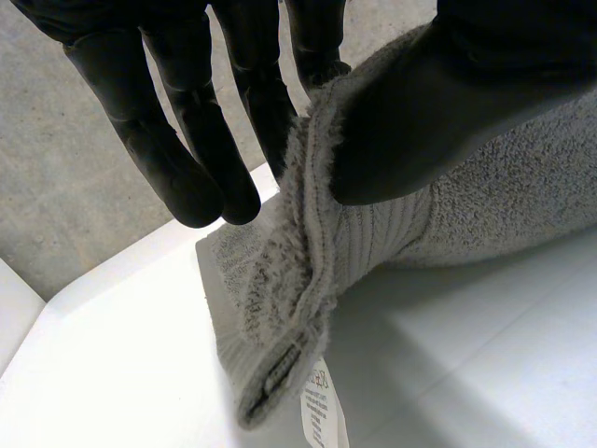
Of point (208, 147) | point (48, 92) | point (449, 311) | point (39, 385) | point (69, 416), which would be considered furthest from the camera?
point (48, 92)

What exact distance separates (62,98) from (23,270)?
0.272m

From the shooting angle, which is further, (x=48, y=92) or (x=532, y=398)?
(x=48, y=92)

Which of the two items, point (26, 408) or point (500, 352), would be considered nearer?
point (500, 352)

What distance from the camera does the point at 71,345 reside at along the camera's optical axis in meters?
0.377

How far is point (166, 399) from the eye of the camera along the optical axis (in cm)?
23.3

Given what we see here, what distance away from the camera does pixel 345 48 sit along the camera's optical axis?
2.147 feet

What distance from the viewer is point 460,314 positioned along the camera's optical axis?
17.7 cm

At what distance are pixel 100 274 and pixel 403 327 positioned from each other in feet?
1.665

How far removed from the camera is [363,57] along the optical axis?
26.38 inches

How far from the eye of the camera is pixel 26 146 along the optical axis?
0.528 meters

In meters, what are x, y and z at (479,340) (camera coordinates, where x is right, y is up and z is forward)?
(0.080, -0.050, 0.161)

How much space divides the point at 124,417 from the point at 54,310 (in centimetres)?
36.4

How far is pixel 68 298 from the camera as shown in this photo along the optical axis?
1.742 feet

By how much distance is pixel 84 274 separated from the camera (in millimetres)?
598

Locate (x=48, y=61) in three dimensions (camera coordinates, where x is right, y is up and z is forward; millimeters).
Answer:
(-353, 233, 509)

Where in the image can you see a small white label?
[319, 406]

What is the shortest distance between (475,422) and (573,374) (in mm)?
39
